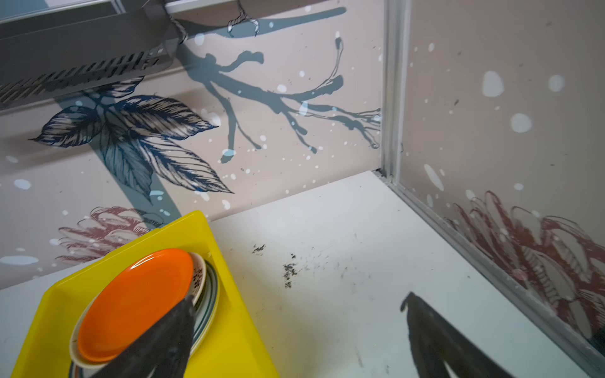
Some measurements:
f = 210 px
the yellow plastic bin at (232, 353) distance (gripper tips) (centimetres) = 28
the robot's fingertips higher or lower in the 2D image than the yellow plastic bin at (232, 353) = higher
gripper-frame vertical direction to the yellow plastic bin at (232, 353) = down
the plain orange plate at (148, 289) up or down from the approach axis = down
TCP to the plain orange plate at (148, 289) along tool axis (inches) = 7
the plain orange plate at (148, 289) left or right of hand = left
